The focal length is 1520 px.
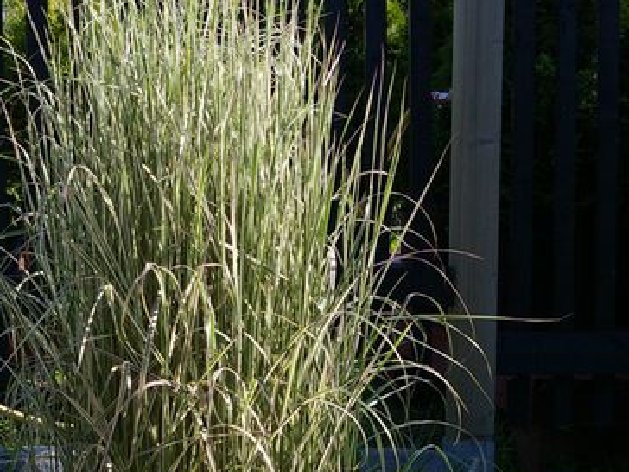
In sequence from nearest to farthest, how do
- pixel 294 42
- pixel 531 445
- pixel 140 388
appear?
pixel 140 388, pixel 294 42, pixel 531 445

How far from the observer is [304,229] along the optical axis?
267 cm

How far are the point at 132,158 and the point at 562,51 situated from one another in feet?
6.79

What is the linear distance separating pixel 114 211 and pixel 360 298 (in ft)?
1.59

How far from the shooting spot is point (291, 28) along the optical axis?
108 inches

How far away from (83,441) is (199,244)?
1.34ft

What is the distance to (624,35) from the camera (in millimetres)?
5371

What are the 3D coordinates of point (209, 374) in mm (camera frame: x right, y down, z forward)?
(-170, 225, 2473)

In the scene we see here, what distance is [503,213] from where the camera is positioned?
5177mm

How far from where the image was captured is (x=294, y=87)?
2.71 meters

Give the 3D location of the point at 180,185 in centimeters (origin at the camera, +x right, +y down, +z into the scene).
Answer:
(-22, -8, 254)

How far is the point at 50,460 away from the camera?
2728 mm

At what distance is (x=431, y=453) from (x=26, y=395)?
186cm

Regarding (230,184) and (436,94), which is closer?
(230,184)

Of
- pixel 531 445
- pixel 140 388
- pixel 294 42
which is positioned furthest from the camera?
pixel 531 445

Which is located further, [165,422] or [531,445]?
[531,445]

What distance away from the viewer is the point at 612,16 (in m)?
4.38

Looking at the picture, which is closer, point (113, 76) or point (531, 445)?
point (113, 76)

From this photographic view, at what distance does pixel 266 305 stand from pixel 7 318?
0.58 meters

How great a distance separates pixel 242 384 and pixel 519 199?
201 cm

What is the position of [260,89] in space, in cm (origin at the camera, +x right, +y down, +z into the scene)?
(-9, -25, 261)

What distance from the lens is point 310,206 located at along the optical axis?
2.67 metres

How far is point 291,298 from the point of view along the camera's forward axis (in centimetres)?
263
